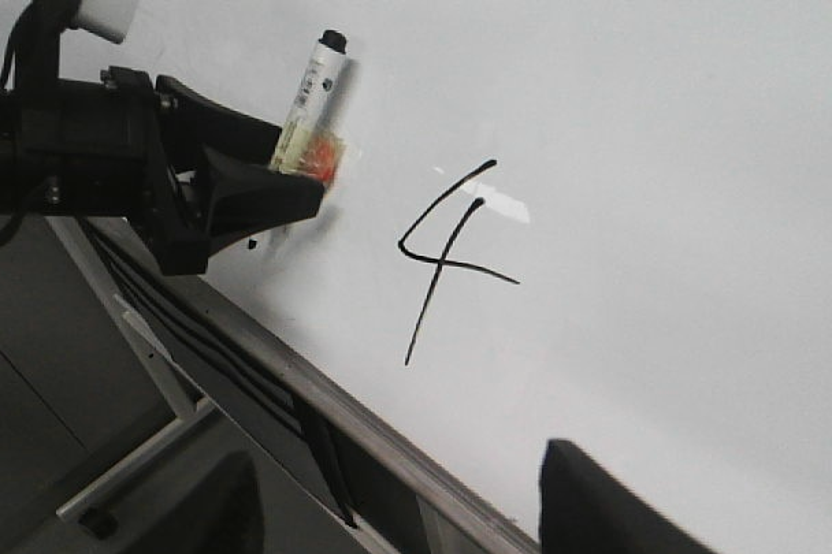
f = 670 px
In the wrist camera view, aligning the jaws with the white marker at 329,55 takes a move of 3.3 cm to the left and 7.4 cm up.
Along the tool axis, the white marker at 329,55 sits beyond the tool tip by 27.4 cm.
